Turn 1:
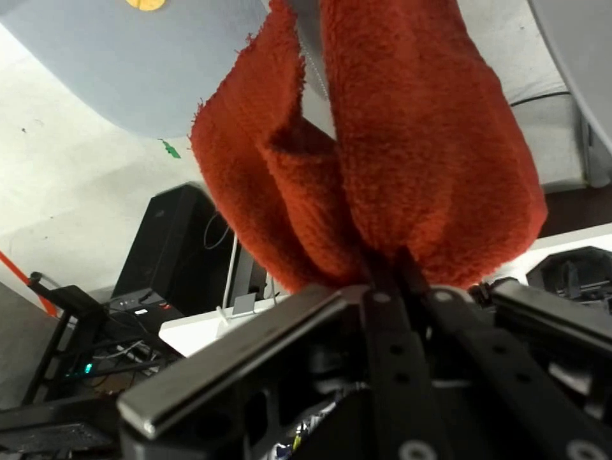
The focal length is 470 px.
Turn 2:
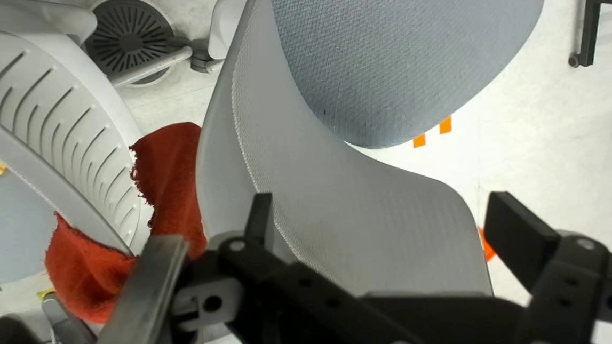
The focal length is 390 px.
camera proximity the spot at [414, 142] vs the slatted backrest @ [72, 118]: The slatted backrest @ [72, 118]
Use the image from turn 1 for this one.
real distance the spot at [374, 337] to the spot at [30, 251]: 225.0 cm
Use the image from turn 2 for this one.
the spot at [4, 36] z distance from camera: 55.2 cm
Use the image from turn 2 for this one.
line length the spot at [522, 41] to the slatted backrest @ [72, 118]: 77.2 cm
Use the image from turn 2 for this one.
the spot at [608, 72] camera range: 147.8 cm
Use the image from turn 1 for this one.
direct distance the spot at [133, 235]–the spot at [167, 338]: 84.8 cm
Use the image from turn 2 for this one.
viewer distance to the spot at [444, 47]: 68.5 cm
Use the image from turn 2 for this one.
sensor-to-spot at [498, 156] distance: 154.6 cm
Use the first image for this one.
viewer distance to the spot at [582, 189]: 143.8 cm
